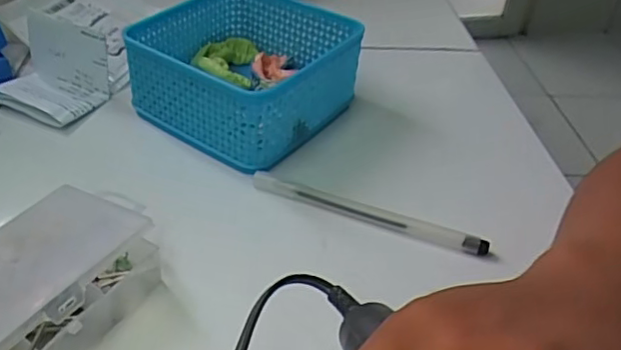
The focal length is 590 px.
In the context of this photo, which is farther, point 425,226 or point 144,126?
point 144,126

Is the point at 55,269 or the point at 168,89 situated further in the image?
the point at 168,89

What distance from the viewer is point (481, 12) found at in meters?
2.087

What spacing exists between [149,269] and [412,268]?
14.8 cm

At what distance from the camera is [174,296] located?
302 millimetres

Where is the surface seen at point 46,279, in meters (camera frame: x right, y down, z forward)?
(-0.118, 0.047, 0.251)

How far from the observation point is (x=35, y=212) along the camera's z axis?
286 mm

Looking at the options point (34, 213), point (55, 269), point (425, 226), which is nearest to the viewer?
point (55, 269)

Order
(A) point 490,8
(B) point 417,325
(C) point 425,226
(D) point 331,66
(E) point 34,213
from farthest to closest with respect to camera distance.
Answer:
(A) point 490,8, (D) point 331,66, (C) point 425,226, (E) point 34,213, (B) point 417,325

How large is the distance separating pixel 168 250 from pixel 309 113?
0.453 ft

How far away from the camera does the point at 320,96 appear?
1.320ft

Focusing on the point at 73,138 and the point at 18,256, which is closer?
the point at 18,256

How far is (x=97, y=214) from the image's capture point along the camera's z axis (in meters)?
0.296

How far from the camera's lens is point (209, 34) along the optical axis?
1.539 ft

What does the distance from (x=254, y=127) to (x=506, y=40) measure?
200.0cm

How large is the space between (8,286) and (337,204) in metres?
0.191

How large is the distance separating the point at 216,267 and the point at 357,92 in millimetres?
196

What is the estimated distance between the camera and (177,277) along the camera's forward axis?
31.3 centimetres

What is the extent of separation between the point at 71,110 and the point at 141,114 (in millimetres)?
51

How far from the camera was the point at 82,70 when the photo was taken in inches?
16.73

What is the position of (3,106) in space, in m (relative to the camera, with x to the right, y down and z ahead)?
(-0.225, -0.050, 0.407)

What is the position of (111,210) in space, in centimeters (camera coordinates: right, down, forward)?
(-10.5, 1.9, 30.1)

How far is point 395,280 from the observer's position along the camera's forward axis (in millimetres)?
344
